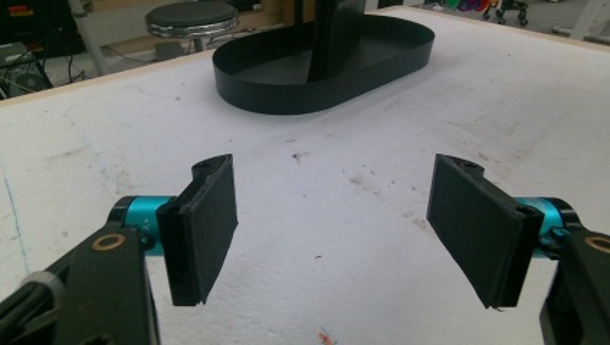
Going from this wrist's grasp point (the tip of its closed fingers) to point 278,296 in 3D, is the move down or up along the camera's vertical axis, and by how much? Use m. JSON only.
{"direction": "down", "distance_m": 0.054}

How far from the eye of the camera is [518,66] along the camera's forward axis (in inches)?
15.25

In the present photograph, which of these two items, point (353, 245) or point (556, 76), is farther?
point (556, 76)

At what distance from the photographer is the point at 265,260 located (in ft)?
0.555

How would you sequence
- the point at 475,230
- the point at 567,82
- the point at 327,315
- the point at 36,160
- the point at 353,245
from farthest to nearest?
the point at 567,82 → the point at 36,160 → the point at 353,245 → the point at 327,315 → the point at 475,230

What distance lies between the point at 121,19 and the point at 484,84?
1699 mm

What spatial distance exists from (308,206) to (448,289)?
91 millimetres

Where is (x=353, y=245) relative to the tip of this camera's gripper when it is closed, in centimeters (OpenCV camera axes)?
(1.8, 3.4, 6.4)

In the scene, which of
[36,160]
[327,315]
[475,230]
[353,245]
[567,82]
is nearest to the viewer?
[475,230]

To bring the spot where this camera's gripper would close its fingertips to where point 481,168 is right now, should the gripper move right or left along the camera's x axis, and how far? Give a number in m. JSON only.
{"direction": "right", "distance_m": 0.044}

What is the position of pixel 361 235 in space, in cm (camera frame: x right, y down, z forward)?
(3.3, 3.7, 18.3)

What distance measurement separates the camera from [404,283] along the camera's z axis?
159 mm

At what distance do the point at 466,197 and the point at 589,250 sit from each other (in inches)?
1.16

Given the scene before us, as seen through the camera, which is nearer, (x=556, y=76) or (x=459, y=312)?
(x=459, y=312)

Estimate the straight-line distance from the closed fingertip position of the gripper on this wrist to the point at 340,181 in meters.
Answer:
0.106

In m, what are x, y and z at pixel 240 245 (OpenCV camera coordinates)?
(-0.036, 0.041, 0.177)

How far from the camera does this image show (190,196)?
0.251 ft

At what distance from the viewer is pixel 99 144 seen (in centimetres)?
25.4

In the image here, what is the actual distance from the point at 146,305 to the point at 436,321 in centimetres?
13.7

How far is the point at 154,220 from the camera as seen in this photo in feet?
0.245

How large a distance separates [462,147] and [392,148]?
0.058 meters

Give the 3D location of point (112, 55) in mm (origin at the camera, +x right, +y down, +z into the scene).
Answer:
(-1289, -787, 2076)

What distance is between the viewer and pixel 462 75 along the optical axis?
36.5 cm

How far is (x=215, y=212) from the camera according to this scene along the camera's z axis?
8.5 centimetres

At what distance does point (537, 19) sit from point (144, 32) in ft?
11.038

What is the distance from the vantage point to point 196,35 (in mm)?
1013

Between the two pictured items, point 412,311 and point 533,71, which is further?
point 533,71
